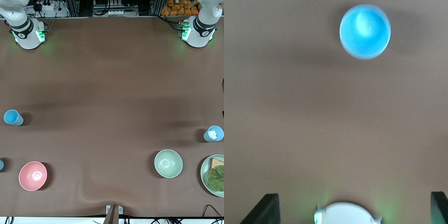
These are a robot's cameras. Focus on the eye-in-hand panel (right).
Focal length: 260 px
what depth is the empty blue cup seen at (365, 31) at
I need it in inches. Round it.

Close to 18 in.

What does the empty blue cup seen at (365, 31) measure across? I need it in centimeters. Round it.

About 8 cm.

